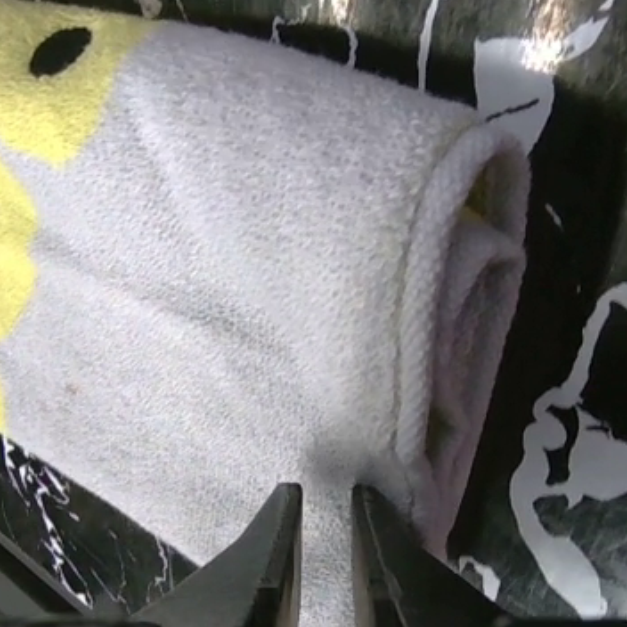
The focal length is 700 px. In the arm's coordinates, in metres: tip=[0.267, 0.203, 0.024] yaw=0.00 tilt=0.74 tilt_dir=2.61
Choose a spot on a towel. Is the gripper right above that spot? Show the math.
Towel: pixel (212, 264)
Going straight down, the gripper lands at: (324, 501)
Offset right in the image: about -0.018 m
Offset up in the image: about 0.051 m
Image right, in the arm's axes = (cos(yaw), sin(yaw)) = (cos(0.00), sin(0.00)) = (1.000, 0.000)
Image up, in the arm's axes = (-sin(yaw), cos(yaw)) = (0.000, 1.000)
Move = offset right * image right + offset up * image up = -0.018 * (1.000, 0.000) + 0.051 * (0.000, 1.000) = (-0.018, 0.051) m
Target = tip + move = (0.267, 0.203) + (-0.018, 0.051) = (0.249, 0.254) m
Distance to move = sqrt((-0.018)^2 + 0.051^2) = 0.054 m
Lined up (within 0.02 m)? 0.054 >= 0.02, so no
